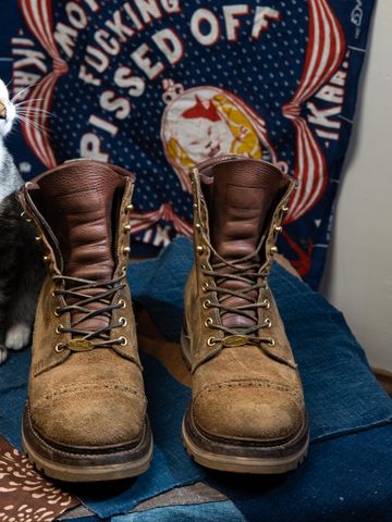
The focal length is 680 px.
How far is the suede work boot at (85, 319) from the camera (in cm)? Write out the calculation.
Opposite edges: (85, 159), (87, 481)
Actual size ≈ 35.2 cm
Size in pixels = √((87 - 85)² + (481 - 159)²) = 322 px
Distance from the camera = focal length · actual size / size in pixels = 680 · 35.2 / 322 = 74.3 cm
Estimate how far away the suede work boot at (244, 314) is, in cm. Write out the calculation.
Opposite edges: (245, 157), (245, 474)
Actual size ≈ 35.4 cm
Size in pixels = 474 - 157 = 317 px
Distance from the camera = focal length · actual size / size in pixels = 680 · 35.4 / 317 = 75.9 cm
